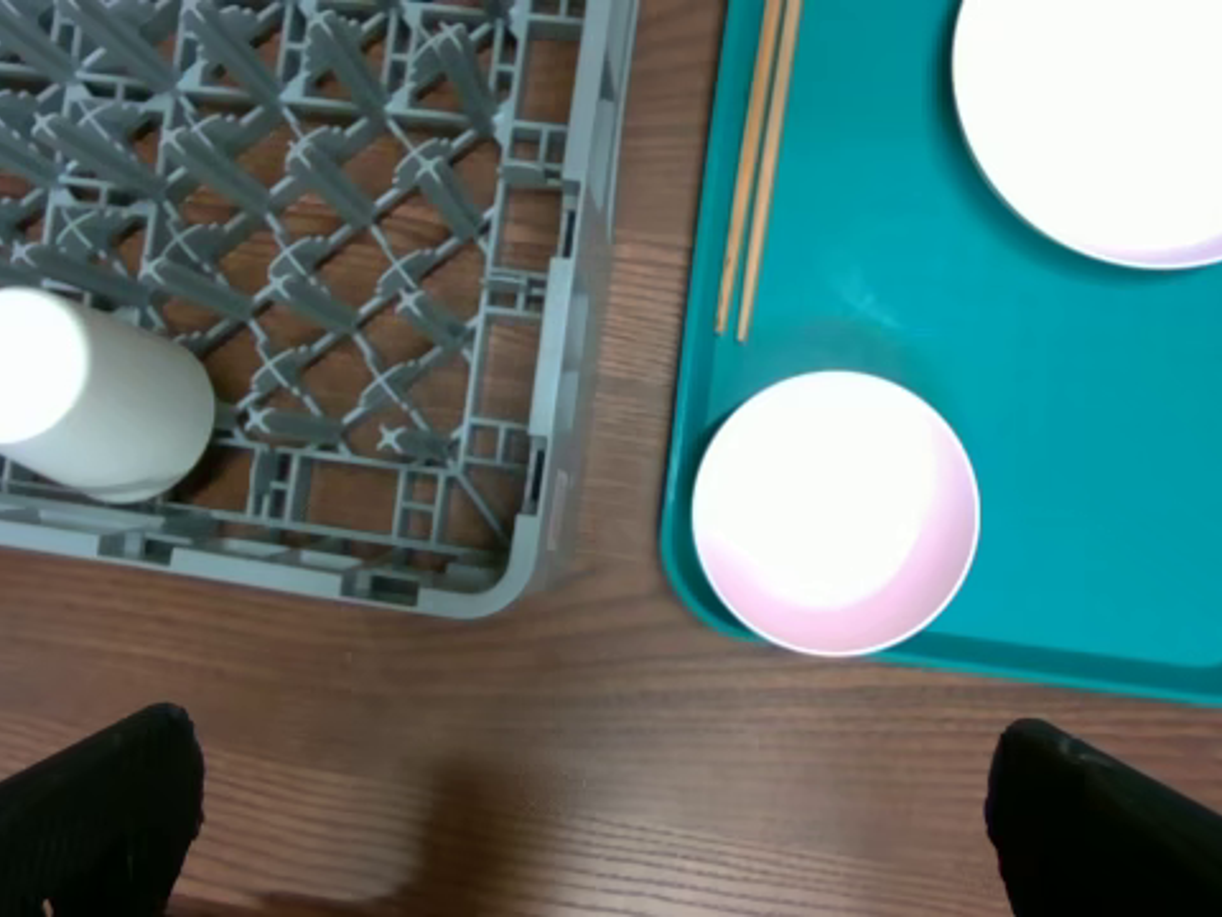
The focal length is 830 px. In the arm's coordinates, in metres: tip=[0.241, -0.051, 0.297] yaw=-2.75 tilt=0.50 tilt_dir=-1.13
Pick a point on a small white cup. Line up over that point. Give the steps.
Small white cup: at (62, 385)
Going straight down, the gripper lands at: (612, 556)
Error right in the image: about -0.189 m
Error up in the image: about 0.065 m
Image right, in the arm's axes = (cos(yaw), sin(yaw)) = (cos(-2.75), sin(-2.75)) = (-0.924, -0.382)
Image up, in the arm's axes = (-sin(yaw), cos(yaw)) = (0.382, -0.924)
Move = error right * image right + error up * image up = -0.189 * (-0.924, -0.382) + 0.065 * (0.382, -0.924) = (0.199, 0.012) m
New position = tip + move = (0.241, -0.051) + (0.199, 0.012) = (0.440, -0.039) m
Length of the move = sqrt(0.199^2 + 0.012^2) = 0.199 m
Lined up already (within 0.02 m)? 0.199 >= 0.02, so no
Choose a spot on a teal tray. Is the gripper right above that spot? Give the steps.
Teal tray: at (1141, 393)
Going straight down, the gripper lands at: (612, 556)
Error right in the image: about 0.249 m
Error up in the image: about 0.081 m
Image right, in the arm's axes = (cos(yaw), sin(yaw)) = (cos(-2.75), sin(-2.75)) = (-0.924, -0.382)
Image up, in the arm's axes = (-sin(yaw), cos(yaw)) = (0.382, -0.924)
Move = error right * image right + error up * image up = 0.249 * (-0.924, -0.382) + 0.081 * (0.382, -0.924) = (-0.199, -0.170) m
New position = tip + move = (0.241, -0.051) + (-0.199, -0.170) = (0.042, -0.221) m
Length of the move = sqrt((-0.199)^2 + (-0.170)^2) = 0.262 m
Lined up (within 0.02 m)? 0.262 >= 0.02, so no
